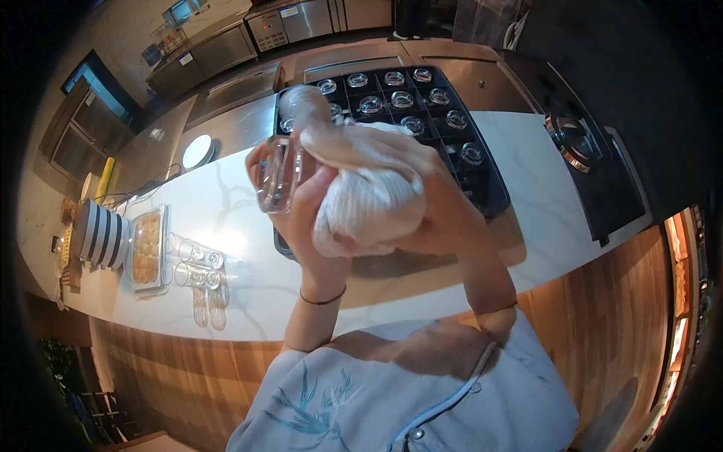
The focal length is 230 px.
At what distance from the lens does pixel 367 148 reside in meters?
0.119

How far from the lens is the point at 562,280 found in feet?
4.332

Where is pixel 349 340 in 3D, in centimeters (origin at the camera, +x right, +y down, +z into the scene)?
(-3.4, 18.4, 34.3)

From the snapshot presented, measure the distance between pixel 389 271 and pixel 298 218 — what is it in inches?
16.14

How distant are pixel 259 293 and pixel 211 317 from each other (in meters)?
0.195

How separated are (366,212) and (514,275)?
0.571 m

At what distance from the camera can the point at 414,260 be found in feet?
1.647

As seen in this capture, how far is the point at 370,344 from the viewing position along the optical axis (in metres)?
0.328

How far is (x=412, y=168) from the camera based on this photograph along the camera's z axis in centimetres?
12.6

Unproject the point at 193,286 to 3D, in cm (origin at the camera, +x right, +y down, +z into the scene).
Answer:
(-55.2, 18.8, 55.0)

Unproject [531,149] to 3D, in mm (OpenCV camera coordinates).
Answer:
(551, -262, 624)

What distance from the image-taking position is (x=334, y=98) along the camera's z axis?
0.570m

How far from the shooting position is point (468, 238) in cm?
17.8

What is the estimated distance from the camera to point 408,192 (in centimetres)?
11.8

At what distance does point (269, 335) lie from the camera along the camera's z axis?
20.14 inches
